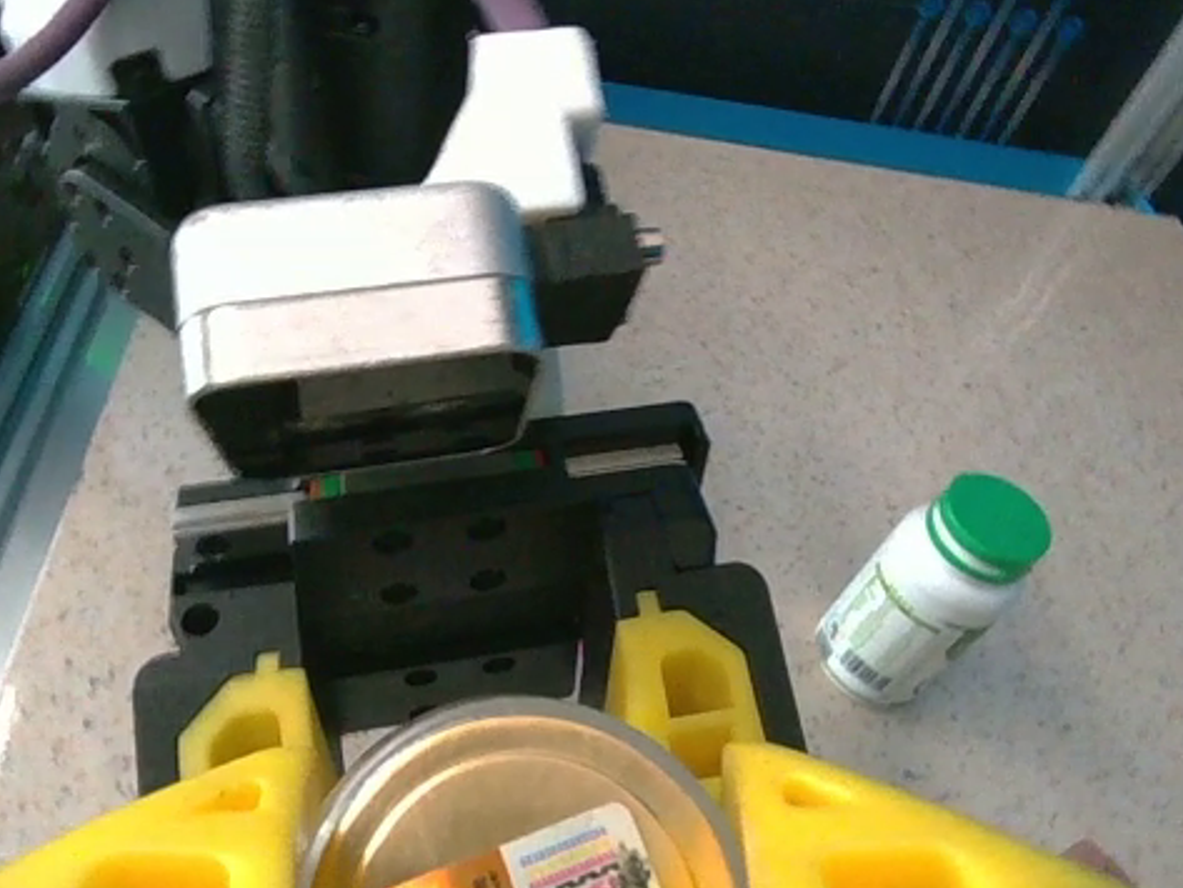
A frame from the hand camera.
Input: If this photo were mirrored side-to-side, on which side of centre would the green cap at 996,524 be: left or right?
Output: left
Input: Suppose the planner mirrors the frame horizontally. Which side, left or right, holds the green cap at 996,524?
Output: left
